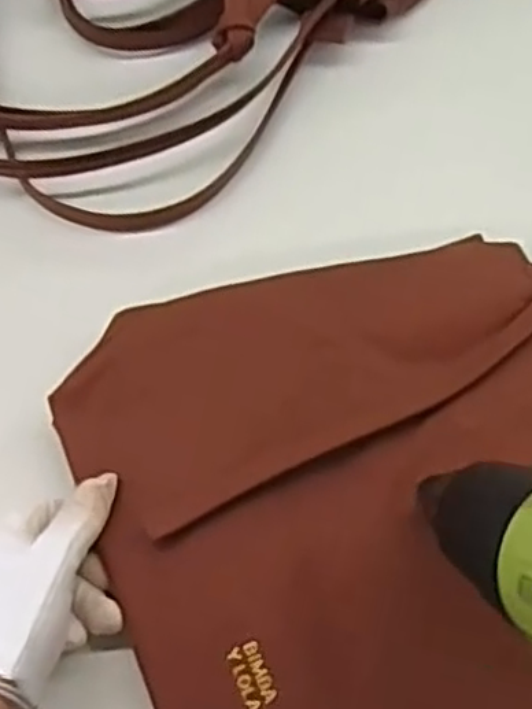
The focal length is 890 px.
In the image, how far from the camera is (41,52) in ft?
2.148

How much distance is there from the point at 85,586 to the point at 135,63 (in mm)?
382

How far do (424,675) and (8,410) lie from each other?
367 mm

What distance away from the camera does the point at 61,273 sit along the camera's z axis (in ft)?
2.209

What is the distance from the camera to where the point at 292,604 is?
455 millimetres

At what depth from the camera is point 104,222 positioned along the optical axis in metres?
0.599

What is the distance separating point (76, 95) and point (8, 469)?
0.903 feet

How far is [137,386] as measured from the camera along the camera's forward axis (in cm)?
49.5

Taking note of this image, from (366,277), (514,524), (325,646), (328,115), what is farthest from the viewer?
(328,115)

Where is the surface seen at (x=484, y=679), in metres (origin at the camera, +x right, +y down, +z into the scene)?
(0.105, 0.157, 0.425)

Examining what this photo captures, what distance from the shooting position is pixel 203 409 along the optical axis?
49.0cm

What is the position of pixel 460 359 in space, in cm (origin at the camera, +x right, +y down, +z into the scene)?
(11.1, 0.3, 50.8)

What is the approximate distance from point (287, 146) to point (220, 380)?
21.0 centimetres

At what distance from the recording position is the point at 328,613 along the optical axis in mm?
451

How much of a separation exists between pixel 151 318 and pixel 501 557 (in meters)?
0.263

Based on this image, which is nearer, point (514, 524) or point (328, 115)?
point (514, 524)

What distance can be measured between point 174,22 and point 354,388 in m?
0.327

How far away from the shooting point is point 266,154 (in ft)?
2.061

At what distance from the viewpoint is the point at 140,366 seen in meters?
0.501

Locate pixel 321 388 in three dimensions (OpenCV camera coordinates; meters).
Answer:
(0.032, 0.020, 0.501)

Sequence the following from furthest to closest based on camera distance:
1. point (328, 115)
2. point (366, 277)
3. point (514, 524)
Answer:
1. point (328, 115)
2. point (366, 277)
3. point (514, 524)

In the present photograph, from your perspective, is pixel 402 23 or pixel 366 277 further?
pixel 402 23

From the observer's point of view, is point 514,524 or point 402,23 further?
point 402,23
